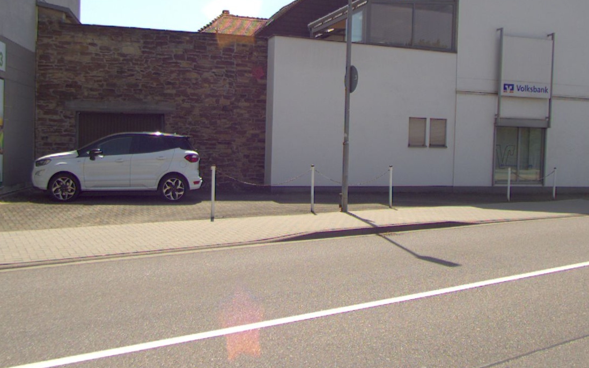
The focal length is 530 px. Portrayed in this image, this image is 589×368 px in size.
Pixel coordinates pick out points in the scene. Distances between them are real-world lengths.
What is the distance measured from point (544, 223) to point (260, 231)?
6.18 meters

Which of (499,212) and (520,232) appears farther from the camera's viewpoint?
(499,212)

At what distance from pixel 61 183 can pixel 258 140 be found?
20.2ft

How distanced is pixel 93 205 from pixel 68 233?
2.89 m

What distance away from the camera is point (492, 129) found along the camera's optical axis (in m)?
18.7

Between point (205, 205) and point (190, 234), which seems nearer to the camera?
point (190, 234)

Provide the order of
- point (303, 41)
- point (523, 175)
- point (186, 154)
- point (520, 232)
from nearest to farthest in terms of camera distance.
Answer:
1. point (520, 232)
2. point (186, 154)
3. point (303, 41)
4. point (523, 175)

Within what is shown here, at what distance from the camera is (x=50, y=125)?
14.1m

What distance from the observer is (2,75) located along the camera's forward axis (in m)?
12.0

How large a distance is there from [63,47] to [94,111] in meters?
1.88

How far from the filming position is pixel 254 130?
52.9 ft

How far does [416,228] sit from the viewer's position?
9.94 meters

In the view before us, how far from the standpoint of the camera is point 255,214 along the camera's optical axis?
34.9 feet

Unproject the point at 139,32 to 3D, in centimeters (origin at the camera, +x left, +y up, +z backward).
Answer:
(446, 415, -1466)

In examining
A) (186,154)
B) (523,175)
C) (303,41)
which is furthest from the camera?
(523,175)

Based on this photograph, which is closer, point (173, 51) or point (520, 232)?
point (520, 232)

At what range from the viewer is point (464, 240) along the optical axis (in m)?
9.00

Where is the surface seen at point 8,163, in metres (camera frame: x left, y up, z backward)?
(7.04, 0.48, -12.52)

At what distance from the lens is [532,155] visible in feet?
64.9

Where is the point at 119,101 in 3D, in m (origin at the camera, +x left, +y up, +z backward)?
(5.01, 2.26, -14.69)

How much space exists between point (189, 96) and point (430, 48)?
812 centimetres

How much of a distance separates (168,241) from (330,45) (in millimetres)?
10101

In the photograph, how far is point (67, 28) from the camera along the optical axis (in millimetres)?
14050
